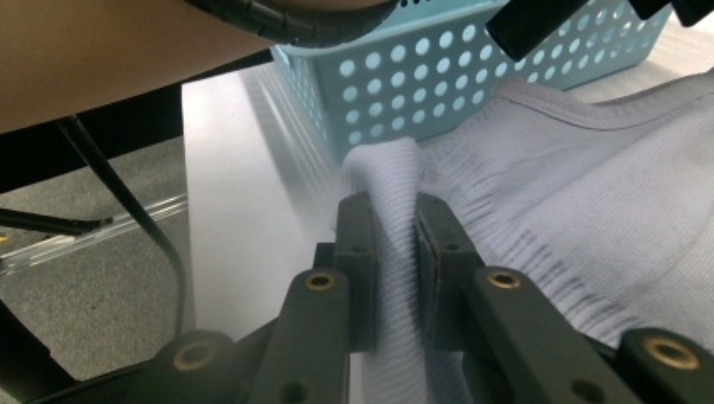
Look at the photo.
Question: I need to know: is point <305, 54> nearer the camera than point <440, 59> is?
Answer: Yep.

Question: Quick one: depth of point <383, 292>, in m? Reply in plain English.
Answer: About 0.085 m.

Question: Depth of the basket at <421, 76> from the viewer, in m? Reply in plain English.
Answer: Roughly 0.219 m from the viewpoint.

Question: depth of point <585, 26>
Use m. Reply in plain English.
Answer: Looks like 0.234 m.

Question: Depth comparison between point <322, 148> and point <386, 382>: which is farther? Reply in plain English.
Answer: My answer is point <322, 148>.

